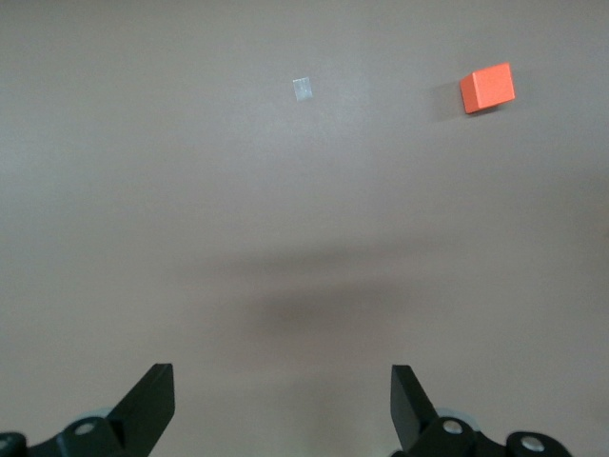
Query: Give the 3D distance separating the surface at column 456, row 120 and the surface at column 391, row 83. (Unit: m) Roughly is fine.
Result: They're about 0.11 m apart.
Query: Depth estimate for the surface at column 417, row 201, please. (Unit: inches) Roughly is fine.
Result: Roughly 22 in.
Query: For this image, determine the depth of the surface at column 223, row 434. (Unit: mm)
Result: It's about 648 mm away.
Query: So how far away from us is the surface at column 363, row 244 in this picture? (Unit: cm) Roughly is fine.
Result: Maybe 58 cm.
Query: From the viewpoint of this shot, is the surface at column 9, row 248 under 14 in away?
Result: No.
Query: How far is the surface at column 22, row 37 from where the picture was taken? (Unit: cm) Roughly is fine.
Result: Close to 54 cm.
